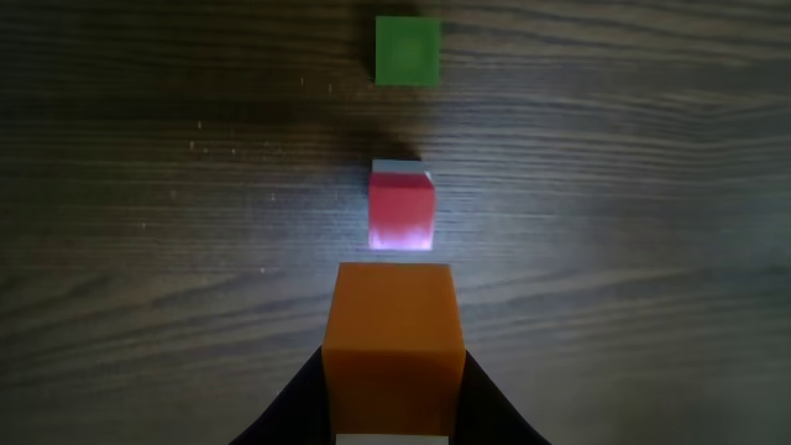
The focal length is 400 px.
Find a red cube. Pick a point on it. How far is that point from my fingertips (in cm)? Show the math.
Where the fingertips would meet: at (387, 371), depth ≈ 9.6 cm
Red cube: at (402, 210), depth ≈ 15.3 cm
Forward = object depth - fingertip depth = 15.3 - 9.6 = 5.7 cm
Right of the fingertips ≈ 0.6 cm
Down from the fingertips ≈ -4.1 cm
Distance = √(forward² + right² + down²) = √(5.7² + 0.6² + (-4.1)²) = 7.0 cm
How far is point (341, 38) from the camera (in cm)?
18.1
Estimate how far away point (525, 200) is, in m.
0.211
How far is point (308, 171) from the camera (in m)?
0.200
